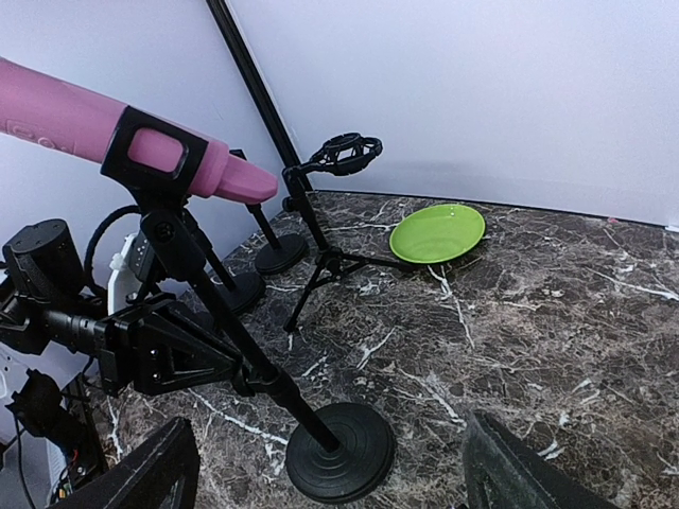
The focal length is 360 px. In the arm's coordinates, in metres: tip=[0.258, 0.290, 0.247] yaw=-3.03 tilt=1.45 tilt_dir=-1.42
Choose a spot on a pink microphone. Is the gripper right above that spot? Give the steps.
Pink microphone: at (48, 111)
Where the gripper would land: below the picture
Offset right in the picture ≈ -0.092 m
Offset up in the picture ≈ 0.087 m
Picture right, in the arm's axes = (cos(yaw), sin(yaw)) = (cos(-3.03), sin(-3.03)) = (-0.994, -0.111)
Picture up, in the arm's axes = (-sin(yaw), cos(yaw)) = (0.111, -0.994)
Move = offset right × picture right + offset up × picture up = -0.092 × (-0.994, -0.111) + 0.087 × (0.111, -0.994) = (0.101, -0.076) m
Goal = tip + move = (0.258, 0.290) + (0.101, -0.076) = (0.359, 0.214) m
Length of the move = √(0.101² + (-0.076)²) = 0.126 m
Lined up (within 0.02 m)? 0.126 ≥ 0.02, so no
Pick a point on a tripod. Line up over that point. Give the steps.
Tripod: at (337, 167)
Where the gripper would land: below the picture
Offset right in the picture ≈ -0.010 m
Offset up in the picture ≈ 0.383 m
Picture right, in the arm's axes = (cos(yaw), sin(yaw)) = (cos(-3.03), sin(-3.03)) = (-0.994, -0.111)
Picture up, in the arm's axes = (-sin(yaw), cos(yaw)) = (0.111, -0.994)
Move = offset right × picture right + offset up × picture up = -0.010 × (-0.994, -0.111) + 0.383 × (0.111, -0.994) = (0.052, -0.380) m
Goal = tip + move = (0.258, 0.290) + (0.052, -0.380) = (0.310, -0.090) m
Length of the move = √(0.052² + (-0.380)²) = 0.384 m
Lined up to begin with (within 0.02 m)? 0.384 ≥ 0.02, so no
